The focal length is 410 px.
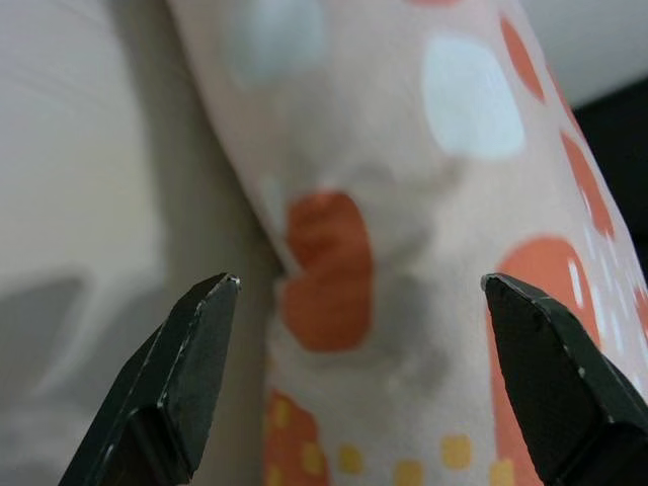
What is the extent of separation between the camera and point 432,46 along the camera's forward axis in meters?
0.165

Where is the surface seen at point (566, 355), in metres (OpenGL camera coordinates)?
(0.043, -0.020, -0.076)

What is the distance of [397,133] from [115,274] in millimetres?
135

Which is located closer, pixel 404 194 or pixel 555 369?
pixel 555 369

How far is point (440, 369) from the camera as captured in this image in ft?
0.454

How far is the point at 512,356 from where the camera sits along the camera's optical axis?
0.313 feet

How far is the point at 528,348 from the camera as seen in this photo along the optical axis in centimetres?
8.9

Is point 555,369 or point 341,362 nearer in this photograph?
point 555,369

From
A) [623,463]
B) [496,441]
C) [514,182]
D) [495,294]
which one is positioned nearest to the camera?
[623,463]

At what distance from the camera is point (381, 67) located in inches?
6.27

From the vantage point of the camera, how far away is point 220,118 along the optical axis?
20.1 centimetres

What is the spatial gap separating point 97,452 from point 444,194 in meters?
0.126

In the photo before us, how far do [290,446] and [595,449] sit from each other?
117 mm

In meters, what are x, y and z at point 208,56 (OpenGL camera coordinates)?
(-0.056, 0.088, -0.193)

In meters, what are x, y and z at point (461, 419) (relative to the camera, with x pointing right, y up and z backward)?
(0.043, -0.057, -0.136)

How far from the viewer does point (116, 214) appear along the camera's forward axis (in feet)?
0.639

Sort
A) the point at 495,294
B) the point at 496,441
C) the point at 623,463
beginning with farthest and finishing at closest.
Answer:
1. the point at 496,441
2. the point at 495,294
3. the point at 623,463

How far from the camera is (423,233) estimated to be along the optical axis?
0.146 meters

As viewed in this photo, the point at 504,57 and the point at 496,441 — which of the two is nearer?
the point at 496,441

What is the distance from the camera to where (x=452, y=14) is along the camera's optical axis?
0.173 metres

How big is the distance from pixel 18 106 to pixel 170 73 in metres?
0.082

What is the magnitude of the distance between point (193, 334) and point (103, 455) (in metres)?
0.025

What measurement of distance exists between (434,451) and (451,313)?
0.145ft
